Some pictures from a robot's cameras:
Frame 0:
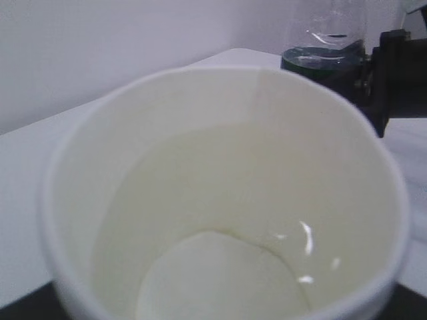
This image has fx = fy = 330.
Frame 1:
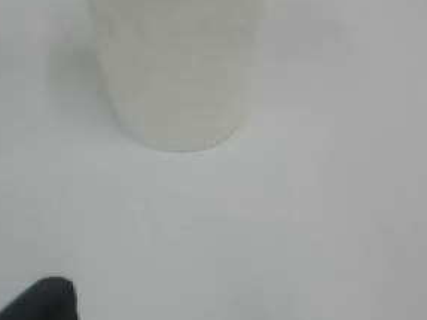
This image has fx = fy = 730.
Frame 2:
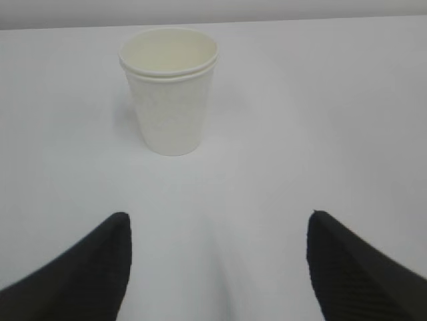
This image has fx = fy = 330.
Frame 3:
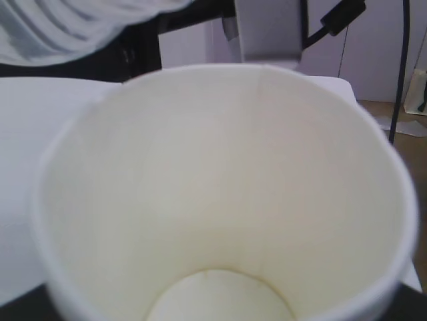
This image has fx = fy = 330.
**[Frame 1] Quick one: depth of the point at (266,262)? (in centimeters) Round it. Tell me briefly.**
Roughly 25 cm from the viewpoint.

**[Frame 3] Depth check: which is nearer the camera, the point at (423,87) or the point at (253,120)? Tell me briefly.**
Should be the point at (253,120).

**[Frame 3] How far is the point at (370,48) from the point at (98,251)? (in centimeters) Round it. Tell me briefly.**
They're about 178 cm apart.

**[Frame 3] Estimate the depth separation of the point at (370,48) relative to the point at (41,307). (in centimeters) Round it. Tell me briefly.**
Just about 153 cm.

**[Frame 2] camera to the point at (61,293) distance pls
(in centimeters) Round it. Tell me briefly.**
Maybe 7 cm.

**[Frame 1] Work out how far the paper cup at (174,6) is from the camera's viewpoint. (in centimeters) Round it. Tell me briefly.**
Around 23 cm.

